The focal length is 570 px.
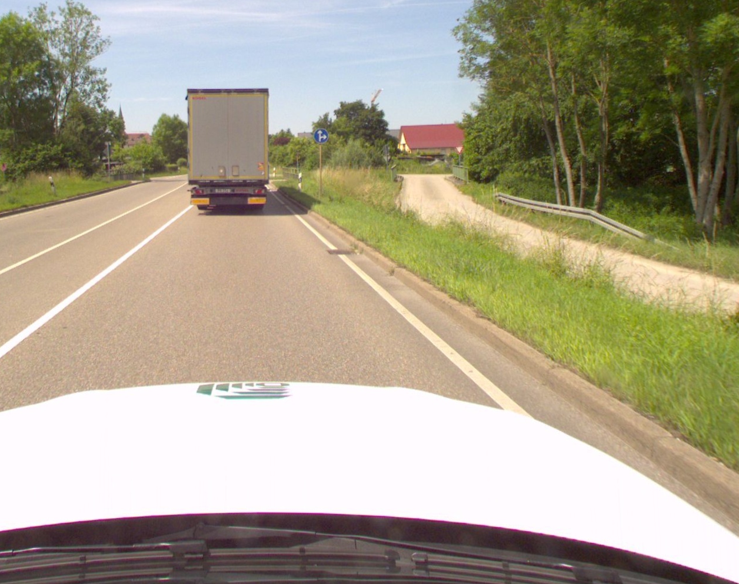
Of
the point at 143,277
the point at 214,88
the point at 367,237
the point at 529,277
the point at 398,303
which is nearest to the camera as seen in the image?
the point at 398,303

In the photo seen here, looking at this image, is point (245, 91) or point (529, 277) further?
point (245, 91)

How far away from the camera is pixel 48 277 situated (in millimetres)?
7391

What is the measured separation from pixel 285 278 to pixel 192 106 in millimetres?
10433

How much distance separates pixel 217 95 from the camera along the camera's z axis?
59.3ft

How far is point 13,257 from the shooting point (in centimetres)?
880

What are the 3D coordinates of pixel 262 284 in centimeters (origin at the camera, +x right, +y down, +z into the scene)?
(-139, -7, 735)

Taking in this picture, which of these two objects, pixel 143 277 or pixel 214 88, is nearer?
pixel 143 277

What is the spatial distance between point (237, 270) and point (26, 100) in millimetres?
39577

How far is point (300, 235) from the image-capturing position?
41.2 ft

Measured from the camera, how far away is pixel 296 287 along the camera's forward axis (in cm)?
734

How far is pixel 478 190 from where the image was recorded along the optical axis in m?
31.0

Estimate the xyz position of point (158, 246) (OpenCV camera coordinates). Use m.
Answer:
(-4.05, -0.76, 10.50)

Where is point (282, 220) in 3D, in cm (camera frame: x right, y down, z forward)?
(-254, -197, 1634)

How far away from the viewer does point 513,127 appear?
3372cm

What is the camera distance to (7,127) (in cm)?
4328

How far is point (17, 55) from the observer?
3769 cm

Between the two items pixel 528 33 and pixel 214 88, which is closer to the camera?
pixel 214 88

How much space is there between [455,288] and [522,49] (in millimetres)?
20324

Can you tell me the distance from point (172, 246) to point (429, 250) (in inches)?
191

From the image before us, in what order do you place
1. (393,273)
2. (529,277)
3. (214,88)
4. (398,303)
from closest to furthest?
1. (398,303)
2. (529,277)
3. (393,273)
4. (214,88)

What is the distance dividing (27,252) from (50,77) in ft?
118

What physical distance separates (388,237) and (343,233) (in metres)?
2.01
